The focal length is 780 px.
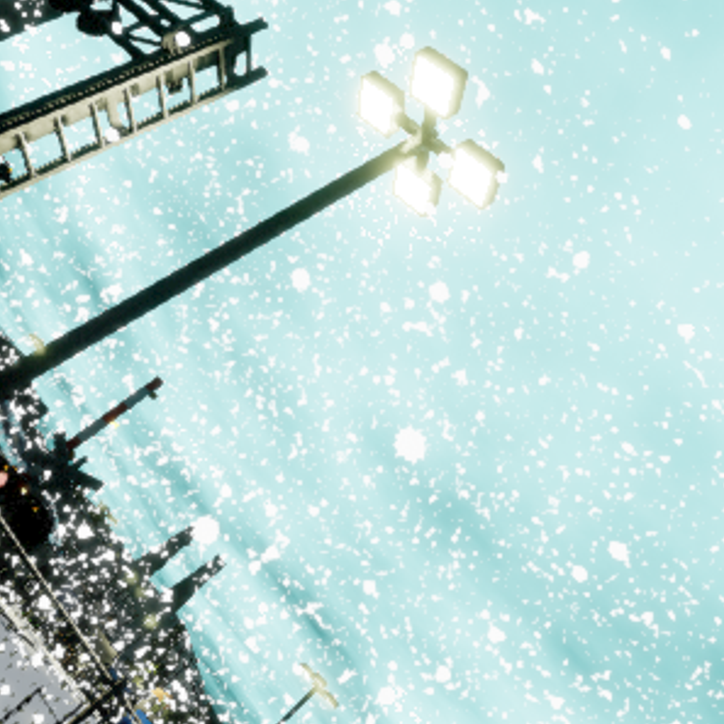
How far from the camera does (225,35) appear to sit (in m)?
10.0

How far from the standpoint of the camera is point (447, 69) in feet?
30.4

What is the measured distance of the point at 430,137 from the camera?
10249 millimetres

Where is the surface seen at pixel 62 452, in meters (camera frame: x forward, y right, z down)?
(17.58, -6.71, 1.87)

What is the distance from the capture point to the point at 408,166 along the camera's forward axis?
1083cm

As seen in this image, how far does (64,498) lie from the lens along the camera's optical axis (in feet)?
55.8

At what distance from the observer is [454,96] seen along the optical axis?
9.44 meters

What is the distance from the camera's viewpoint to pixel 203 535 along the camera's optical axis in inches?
192

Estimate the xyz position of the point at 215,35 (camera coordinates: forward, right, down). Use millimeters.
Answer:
(10372, -2021, -4551)

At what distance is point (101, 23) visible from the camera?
439 inches

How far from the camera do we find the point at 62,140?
928cm
